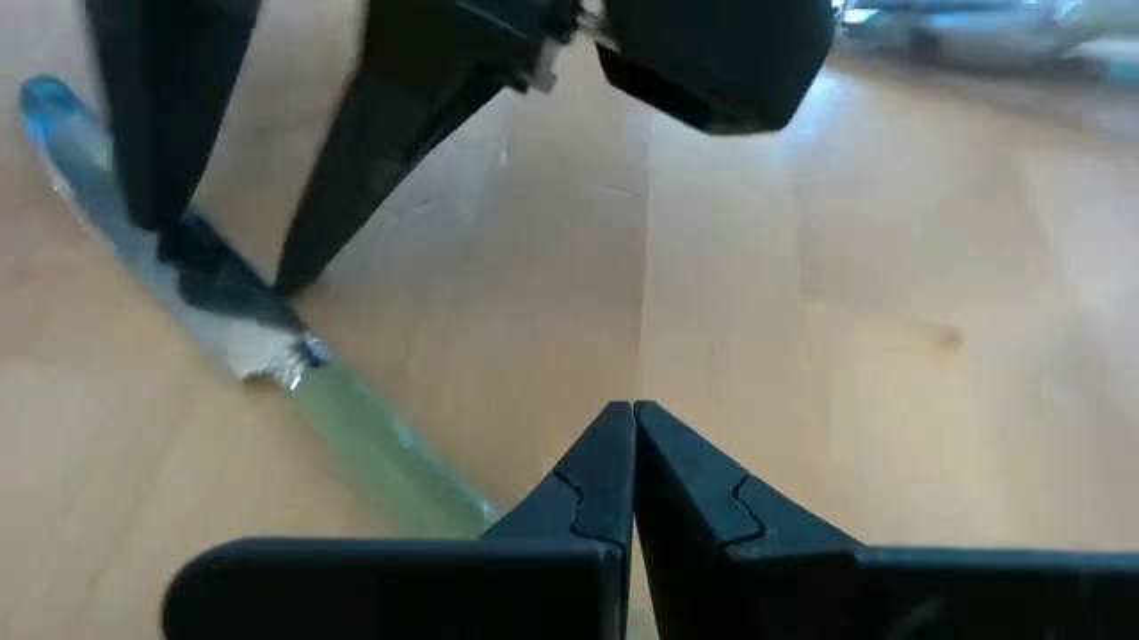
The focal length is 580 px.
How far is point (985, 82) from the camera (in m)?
0.255
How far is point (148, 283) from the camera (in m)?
0.131
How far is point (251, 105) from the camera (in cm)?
16.7
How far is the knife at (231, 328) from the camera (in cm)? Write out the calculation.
Physical span ≈ 1.9 cm
Endpoints: (207, 353), (269, 291)
Span in pixels = sqrt((269 - 207)^2 + (353 - 291)^2) = 88 px
Distance = focal length * physical span / span in pixels = 580 * 1.9 / 88 = 12.5 cm
